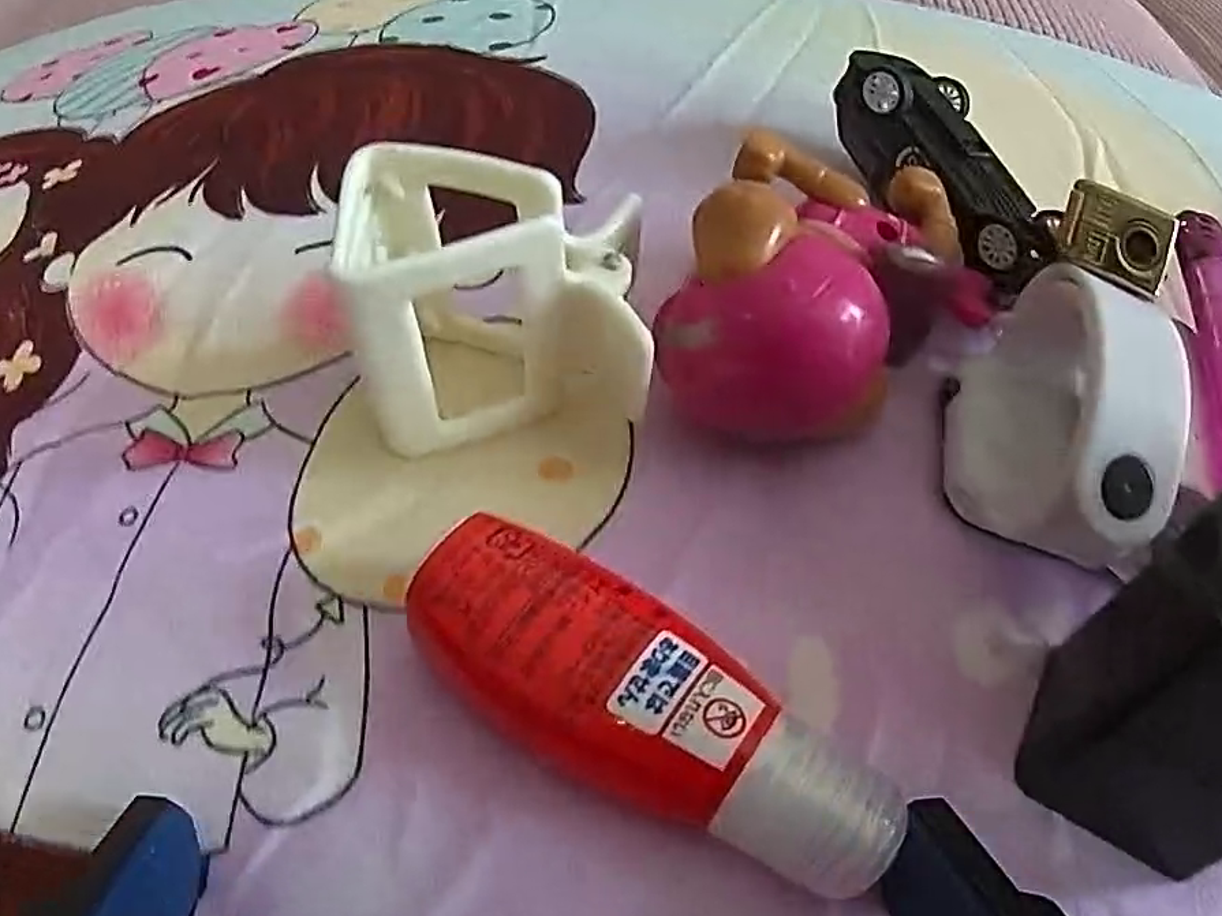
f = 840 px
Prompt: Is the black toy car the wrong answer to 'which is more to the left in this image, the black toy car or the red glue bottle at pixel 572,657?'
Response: Yes.

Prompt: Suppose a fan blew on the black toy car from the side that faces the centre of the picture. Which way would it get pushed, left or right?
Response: Right.

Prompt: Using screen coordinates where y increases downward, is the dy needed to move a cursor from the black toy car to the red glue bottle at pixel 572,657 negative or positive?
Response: Positive.

